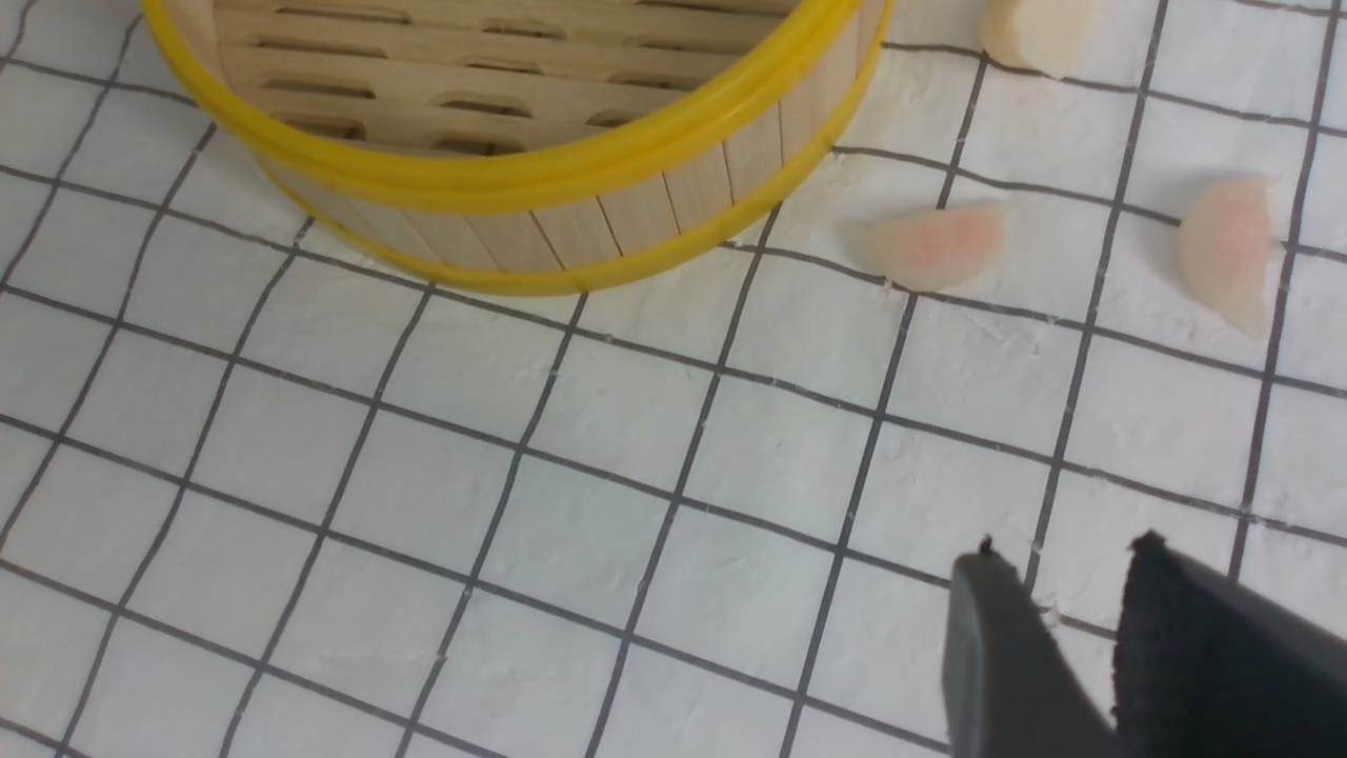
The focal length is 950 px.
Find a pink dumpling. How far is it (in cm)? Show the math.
Position in the image: (931, 247)
Edges: (870, 258), (1003, 242)
Apparent size = √((1003 − 870)² + (258 − 242)²) = 134 px
Physical size ≈ 3.8 cm
Distance from the camera = focal length × physical size ÷ apparent size = 950 × 3.8 ÷ 134 = 26.9 cm
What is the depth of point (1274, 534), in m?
0.249
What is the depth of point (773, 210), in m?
0.297
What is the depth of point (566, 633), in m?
0.263
